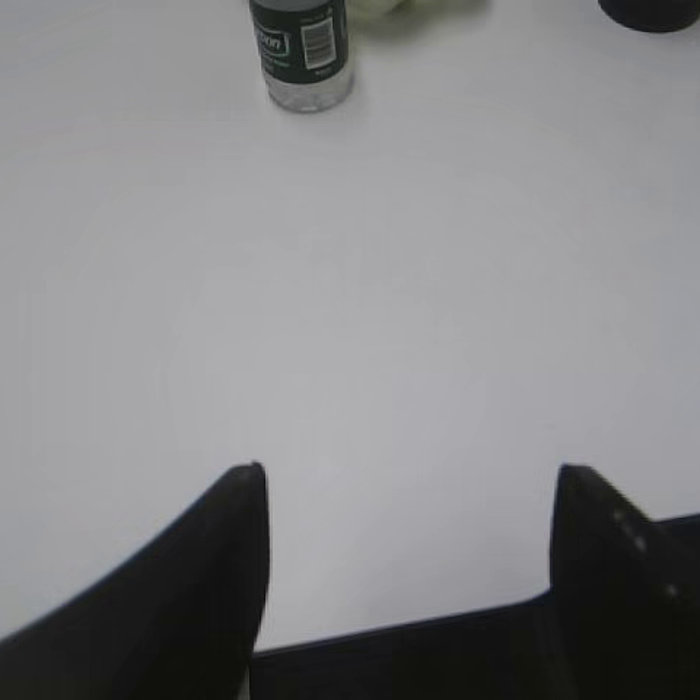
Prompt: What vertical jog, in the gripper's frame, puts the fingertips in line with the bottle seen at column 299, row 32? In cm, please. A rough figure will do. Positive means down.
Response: -9

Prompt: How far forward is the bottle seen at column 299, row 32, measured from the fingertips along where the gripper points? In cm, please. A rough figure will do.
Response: 35

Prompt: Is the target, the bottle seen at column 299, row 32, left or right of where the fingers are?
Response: left

